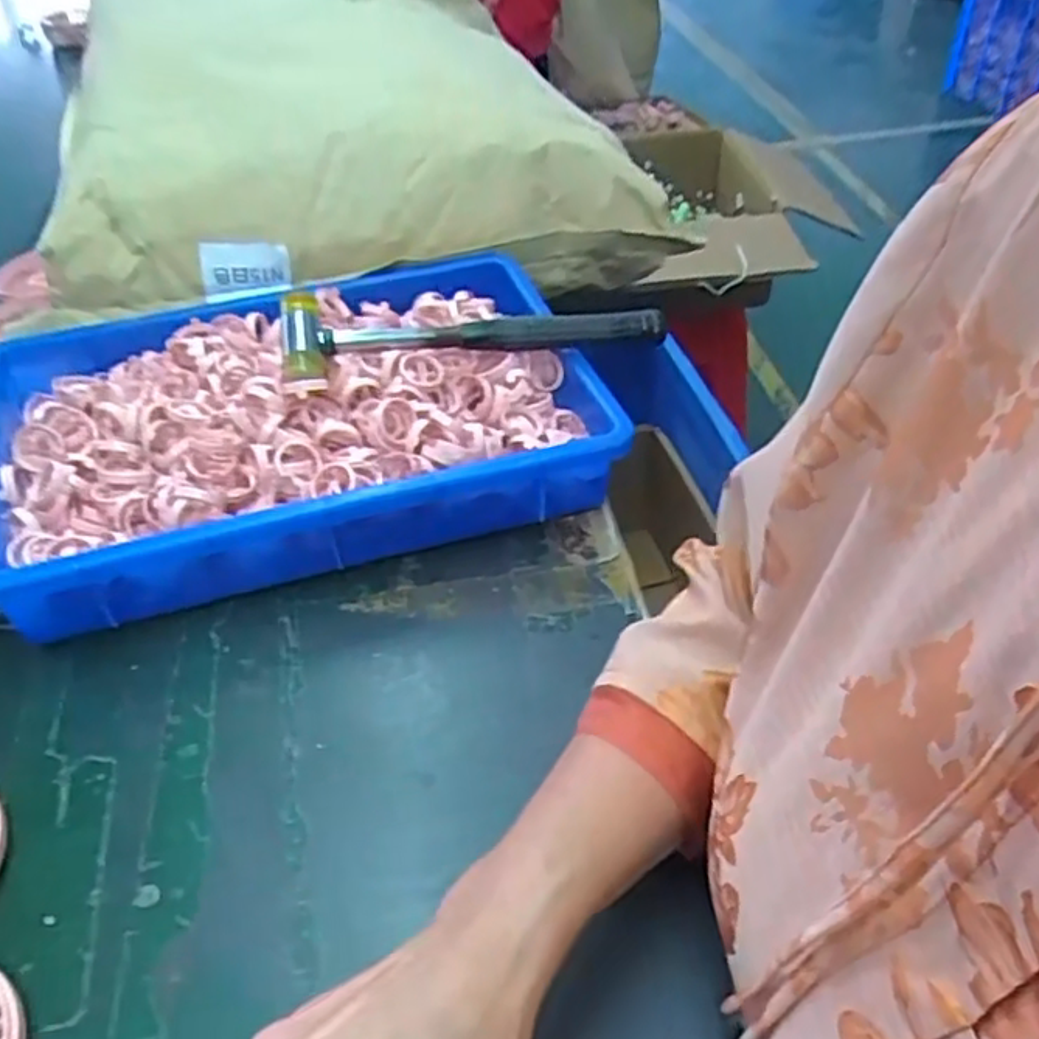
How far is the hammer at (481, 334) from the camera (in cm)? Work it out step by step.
Edge pixels: (281, 334), (664, 334)
Real span across the view ≈ 24.0 cm
Apparent span = 664 − 281 = 383 px
Focal length ≈ 880 px
Distance = focal length × real span / apparent span = 880 × 24.0 / 383 = 55.1 cm
